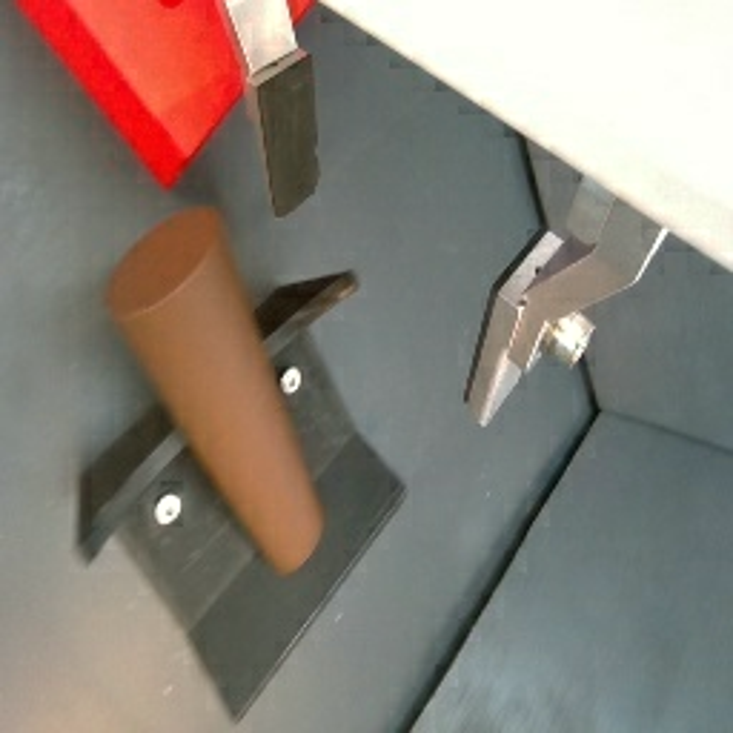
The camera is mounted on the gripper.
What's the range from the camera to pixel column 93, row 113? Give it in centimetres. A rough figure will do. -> Around 19 centimetres.
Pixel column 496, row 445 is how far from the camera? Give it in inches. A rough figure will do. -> Around 13 inches.
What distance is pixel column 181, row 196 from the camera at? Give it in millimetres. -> Around 215 millimetres.
